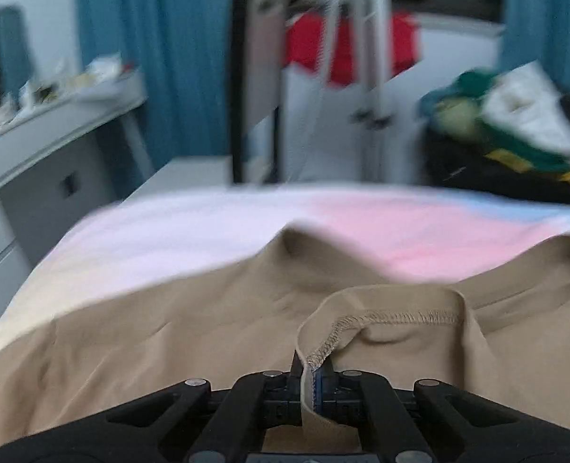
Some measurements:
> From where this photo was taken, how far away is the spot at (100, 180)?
Close to 1.679 meters.
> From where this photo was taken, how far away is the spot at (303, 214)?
Close to 0.273 meters.
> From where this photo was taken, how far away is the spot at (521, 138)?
Close to 0.748 meters.
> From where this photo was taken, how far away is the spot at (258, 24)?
Close to 0.679 meters.
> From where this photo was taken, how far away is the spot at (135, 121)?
Close to 1.504 meters.
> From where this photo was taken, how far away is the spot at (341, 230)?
Close to 0.258 meters.
